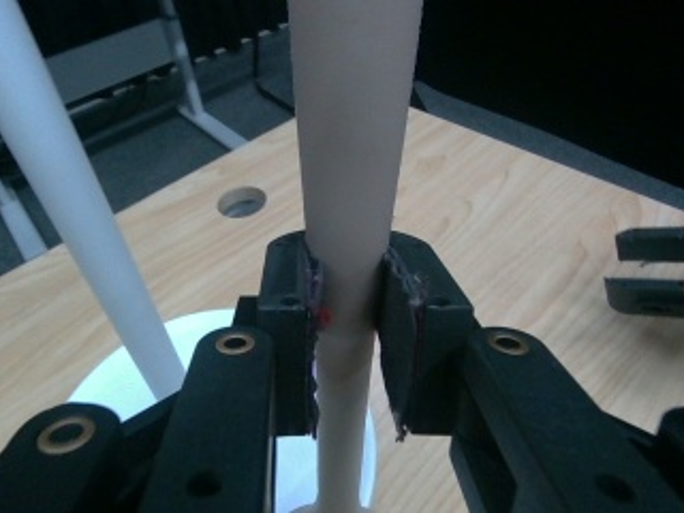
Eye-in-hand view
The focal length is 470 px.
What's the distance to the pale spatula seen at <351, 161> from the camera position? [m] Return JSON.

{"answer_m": 0.076}

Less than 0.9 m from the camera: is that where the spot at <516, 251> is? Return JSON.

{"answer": true}

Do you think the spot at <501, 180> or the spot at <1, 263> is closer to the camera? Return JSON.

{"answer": "spot at <501, 180>"}

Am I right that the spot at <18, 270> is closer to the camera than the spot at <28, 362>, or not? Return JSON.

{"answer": false}

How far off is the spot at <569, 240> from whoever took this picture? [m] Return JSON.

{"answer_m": 0.404}

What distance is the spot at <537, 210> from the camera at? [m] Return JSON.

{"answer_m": 0.432}

